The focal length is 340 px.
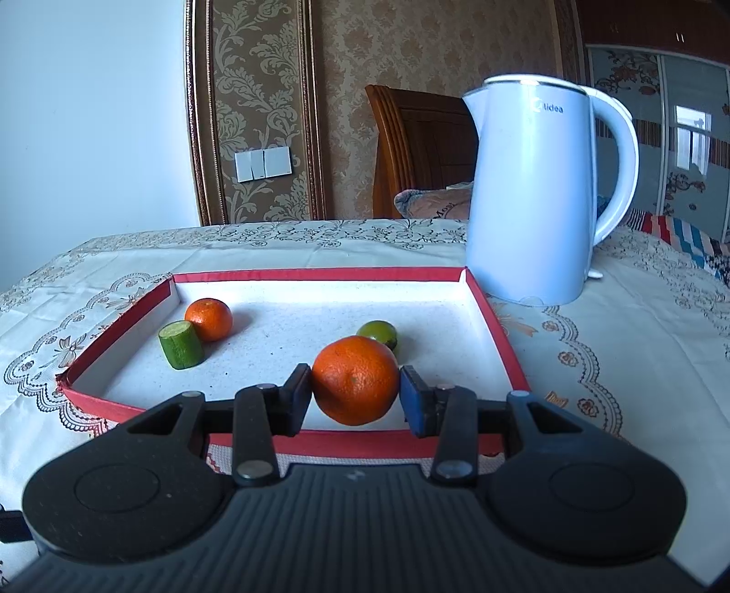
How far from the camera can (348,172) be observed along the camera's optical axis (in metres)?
1.199

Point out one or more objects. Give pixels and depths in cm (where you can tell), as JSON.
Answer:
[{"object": "cucumber chunk", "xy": [181, 345], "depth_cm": 24.5}, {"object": "red tray", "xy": [320, 274], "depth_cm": 33.4}, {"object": "green citrus", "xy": [378, 333]}, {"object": "small mandarin", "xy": [209, 319], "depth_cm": 27.3}]

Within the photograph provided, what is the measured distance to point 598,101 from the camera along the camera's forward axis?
0.817 ft

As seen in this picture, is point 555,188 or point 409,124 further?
point 409,124

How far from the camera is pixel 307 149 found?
3.381 ft

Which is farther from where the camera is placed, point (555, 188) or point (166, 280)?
point (166, 280)

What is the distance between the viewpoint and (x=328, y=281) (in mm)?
332

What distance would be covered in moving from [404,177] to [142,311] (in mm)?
1047

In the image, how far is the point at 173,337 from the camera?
24.1cm

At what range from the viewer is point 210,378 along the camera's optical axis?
242mm

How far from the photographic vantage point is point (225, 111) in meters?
0.840

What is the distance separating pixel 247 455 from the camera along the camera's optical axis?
0.061 m

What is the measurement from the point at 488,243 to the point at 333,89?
99.3 centimetres

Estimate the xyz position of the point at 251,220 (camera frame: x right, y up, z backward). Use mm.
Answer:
(-319, 211, -1012)

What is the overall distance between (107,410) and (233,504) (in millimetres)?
206

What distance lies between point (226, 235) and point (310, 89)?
65.9 centimetres

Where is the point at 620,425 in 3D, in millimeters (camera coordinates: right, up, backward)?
(179, -92, -163)

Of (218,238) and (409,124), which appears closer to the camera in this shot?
(218,238)
